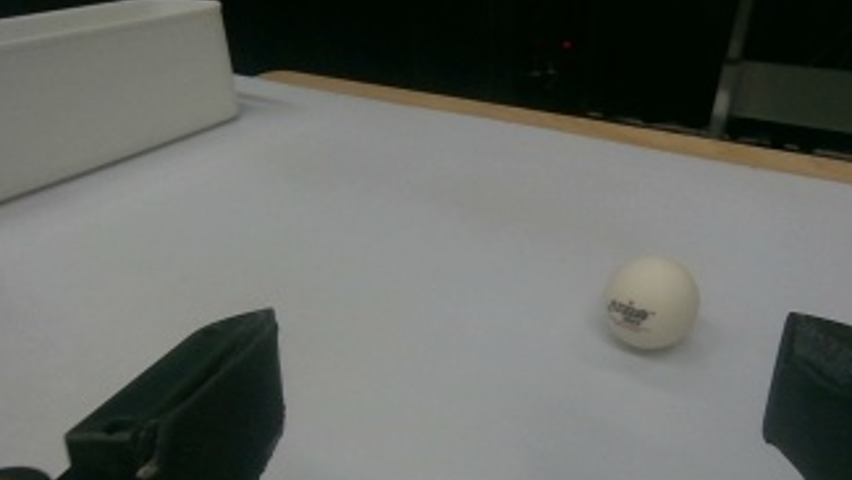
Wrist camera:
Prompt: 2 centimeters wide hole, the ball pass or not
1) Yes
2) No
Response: 2

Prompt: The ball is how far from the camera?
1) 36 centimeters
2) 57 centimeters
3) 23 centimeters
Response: 3

